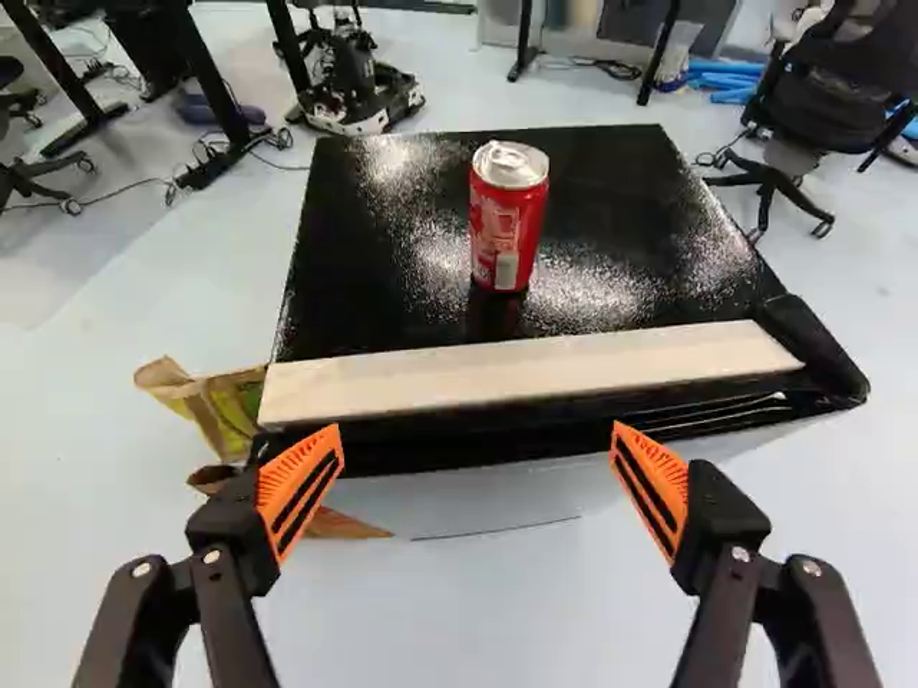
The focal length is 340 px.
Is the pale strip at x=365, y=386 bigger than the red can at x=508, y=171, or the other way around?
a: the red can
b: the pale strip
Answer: b
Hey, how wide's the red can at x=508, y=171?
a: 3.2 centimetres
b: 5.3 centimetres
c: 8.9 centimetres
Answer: b
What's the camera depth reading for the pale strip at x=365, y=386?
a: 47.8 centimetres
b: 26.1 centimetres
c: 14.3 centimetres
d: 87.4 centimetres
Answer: b
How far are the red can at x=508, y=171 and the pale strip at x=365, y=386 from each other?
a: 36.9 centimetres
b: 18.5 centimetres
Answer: b
